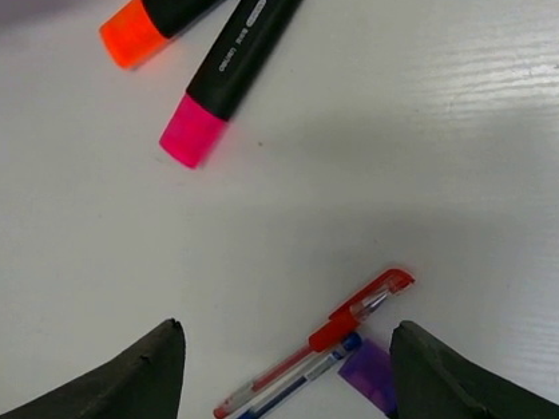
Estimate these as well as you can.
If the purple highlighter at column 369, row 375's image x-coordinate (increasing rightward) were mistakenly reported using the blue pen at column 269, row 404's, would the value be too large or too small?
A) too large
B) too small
B)

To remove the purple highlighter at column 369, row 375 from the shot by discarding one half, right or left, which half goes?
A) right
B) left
A)

